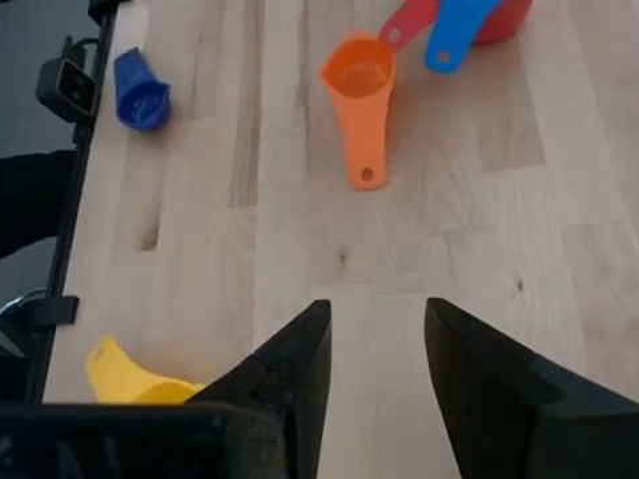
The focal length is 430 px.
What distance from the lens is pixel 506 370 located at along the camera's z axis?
0.07 meters

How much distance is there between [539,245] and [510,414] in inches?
10.83

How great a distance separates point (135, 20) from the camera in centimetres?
48.9

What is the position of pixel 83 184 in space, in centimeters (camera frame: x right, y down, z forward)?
(-23.1, -5.4, 42.7)

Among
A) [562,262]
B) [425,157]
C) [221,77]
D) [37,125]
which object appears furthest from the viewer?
[37,125]

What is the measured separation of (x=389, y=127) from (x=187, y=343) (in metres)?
0.24

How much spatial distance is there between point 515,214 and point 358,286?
129 millimetres

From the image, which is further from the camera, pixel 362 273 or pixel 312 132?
pixel 312 132

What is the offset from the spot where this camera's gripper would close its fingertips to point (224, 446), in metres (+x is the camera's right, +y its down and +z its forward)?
(-0.022, -0.002, -0.073)

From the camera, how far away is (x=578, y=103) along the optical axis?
33.2cm

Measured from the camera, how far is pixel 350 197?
0.35m

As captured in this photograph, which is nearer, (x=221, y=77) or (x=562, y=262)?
(x=562, y=262)

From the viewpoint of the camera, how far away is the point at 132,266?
0.38 meters

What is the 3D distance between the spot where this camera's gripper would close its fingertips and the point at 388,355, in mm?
209

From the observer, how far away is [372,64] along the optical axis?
0.37 m

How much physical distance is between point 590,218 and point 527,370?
0.29m

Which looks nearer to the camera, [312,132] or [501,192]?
[501,192]

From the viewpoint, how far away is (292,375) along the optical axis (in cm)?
6.6

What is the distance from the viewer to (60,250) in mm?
407

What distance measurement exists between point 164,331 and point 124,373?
0.06 metres

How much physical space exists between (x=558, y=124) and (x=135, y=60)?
404 mm

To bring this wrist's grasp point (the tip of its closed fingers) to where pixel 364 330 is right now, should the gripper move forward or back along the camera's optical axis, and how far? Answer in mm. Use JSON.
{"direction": "forward", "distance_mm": 206}

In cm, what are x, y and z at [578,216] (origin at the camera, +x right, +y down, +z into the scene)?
(18.8, -1.7, 30.4)

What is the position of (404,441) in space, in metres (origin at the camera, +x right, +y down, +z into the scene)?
(0.057, 0.135, 0.284)

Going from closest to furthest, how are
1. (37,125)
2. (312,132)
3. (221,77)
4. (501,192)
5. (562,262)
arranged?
1. (562,262)
2. (501,192)
3. (312,132)
4. (221,77)
5. (37,125)

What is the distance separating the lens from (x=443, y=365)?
0.295 ft

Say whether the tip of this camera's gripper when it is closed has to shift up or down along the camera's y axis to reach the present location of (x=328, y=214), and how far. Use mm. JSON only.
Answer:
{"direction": "up", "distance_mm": 39}
